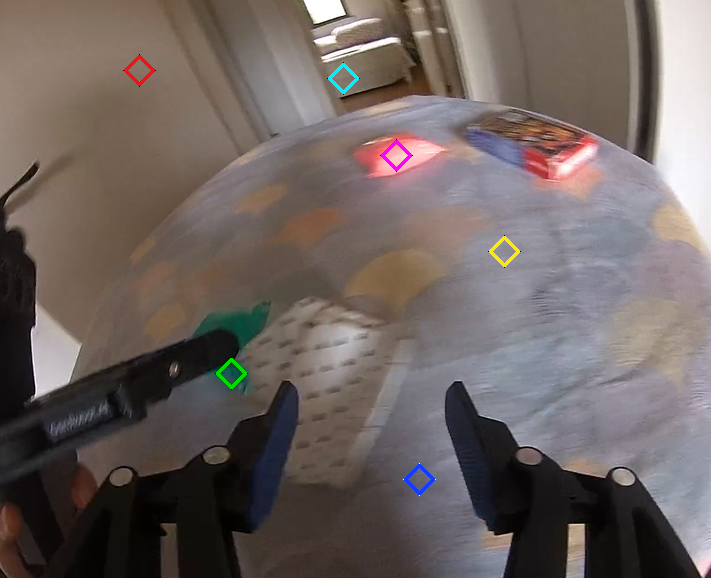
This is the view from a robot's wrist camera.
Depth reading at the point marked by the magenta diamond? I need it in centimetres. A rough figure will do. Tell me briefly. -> Somewhere near 25 centimeters.
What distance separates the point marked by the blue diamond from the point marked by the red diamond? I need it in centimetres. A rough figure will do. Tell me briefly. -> Close to 103 centimeters.
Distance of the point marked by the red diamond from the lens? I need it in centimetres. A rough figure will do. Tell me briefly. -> It's roughly 62 centimeters from the lens.
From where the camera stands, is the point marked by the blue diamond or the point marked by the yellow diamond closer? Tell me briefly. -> Closer: the point marked by the blue diamond
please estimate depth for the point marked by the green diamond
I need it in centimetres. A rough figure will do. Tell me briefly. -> It's roughly 17 centimeters from the lens.
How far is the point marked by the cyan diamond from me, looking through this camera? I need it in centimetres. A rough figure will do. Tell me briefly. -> Estimated at 303 centimeters.
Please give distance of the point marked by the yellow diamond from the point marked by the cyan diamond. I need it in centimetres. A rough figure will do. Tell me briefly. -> roughly 360 centimeters
